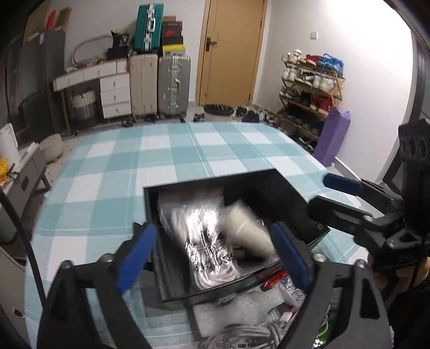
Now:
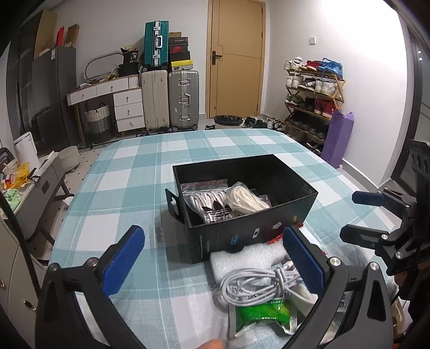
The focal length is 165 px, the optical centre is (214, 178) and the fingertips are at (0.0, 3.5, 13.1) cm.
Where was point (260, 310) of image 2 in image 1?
out of view
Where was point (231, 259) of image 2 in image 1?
[219, 313]
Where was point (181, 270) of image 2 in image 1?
[160, 317]
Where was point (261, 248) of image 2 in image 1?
[256, 296]
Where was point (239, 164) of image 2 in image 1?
[233, 181]
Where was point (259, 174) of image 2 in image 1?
[258, 192]
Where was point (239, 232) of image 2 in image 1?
[230, 287]
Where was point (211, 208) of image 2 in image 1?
[199, 239]
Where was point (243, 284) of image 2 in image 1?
[232, 344]
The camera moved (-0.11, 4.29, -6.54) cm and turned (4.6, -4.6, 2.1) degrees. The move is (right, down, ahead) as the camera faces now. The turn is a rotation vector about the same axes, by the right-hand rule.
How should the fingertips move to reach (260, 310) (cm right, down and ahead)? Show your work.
In image 1: out of view, so can't triangulate
Depth by eye ~ 12.1 cm
Right of the camera ~ 4.6 cm
Down from the camera ~ 13.1 cm
From the fingertips = (right, down, depth) - fingertips = (4.6, 13.1, 12.1) - (0.0, 3.5, 13.1) = (4.6, 9.6, -1.0) cm
Would the fingertips close on that exact spot? no
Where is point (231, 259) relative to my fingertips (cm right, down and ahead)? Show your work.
In image 1: (219, 313)
Lens distortion: too large to triangulate
Depth by eye ~ 17.1 cm
Right of the camera ~ 1.9 cm
Down from the camera ~ 9.1 cm
From the fingertips = (right, down, depth) - fingertips = (1.9, 9.1, 17.1) - (0.0, 3.5, 13.1) = (1.9, 5.6, 4.0) cm
Would the fingertips close on that exact spot? no
